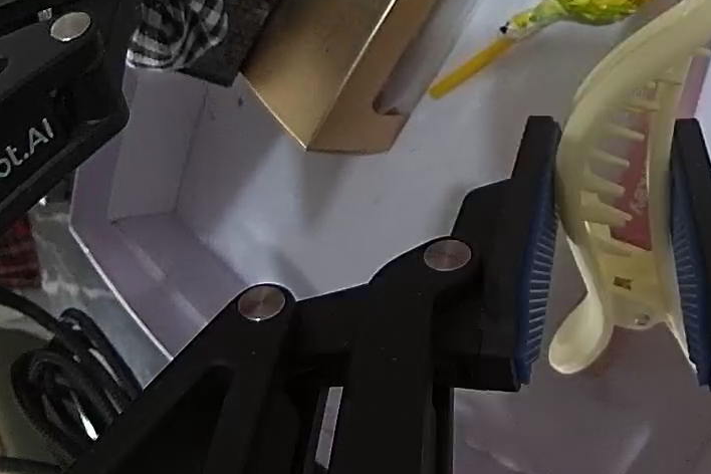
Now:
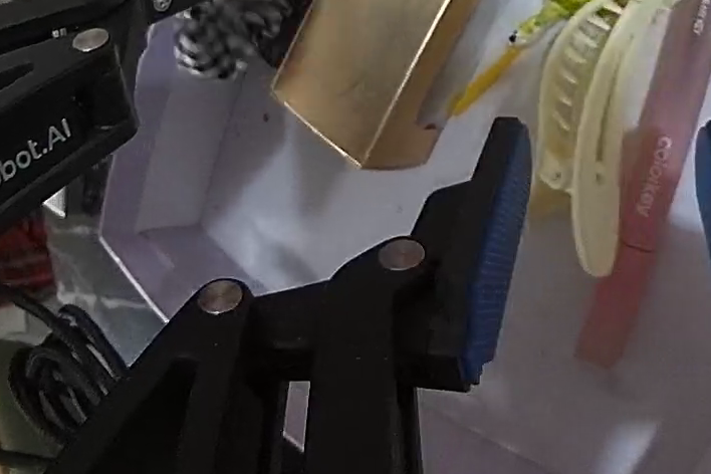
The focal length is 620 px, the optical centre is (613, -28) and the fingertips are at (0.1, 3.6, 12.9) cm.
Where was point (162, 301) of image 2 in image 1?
[133, 301]
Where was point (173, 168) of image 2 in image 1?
[144, 160]
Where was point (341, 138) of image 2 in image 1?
[302, 122]
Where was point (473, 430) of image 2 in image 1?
[469, 443]
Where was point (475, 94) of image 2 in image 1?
[455, 82]
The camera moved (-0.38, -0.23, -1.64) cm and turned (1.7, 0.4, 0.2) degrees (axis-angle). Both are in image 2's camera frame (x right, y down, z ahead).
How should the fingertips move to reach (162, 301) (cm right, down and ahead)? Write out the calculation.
In image 1: (133, 301)
Lens distortion: too large to triangulate
Depth ≈ 14.5 cm
Right of the camera ≈ -15.2 cm
Down from the camera ≈ 11.1 cm
From the fingertips = (right, down, depth) − fingertips = (-15.2, 11.1, 14.5) − (0.1, 3.6, 12.9) = (-15.3, 7.5, 1.6) cm
Would closing now pinch that exact spot? no
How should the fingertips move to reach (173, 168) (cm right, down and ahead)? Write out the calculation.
In image 1: (144, 160)
Lens distortion: too large to triangulate
Depth ≈ 18.5 cm
Right of the camera ≈ -16.9 cm
Down from the camera ≈ 7.5 cm
From the fingertips = (right, down, depth) − fingertips = (-16.9, 7.5, 18.5) − (0.1, 3.6, 12.9) = (-17.0, 3.9, 5.6) cm
Would closing now pinch that exact spot? no
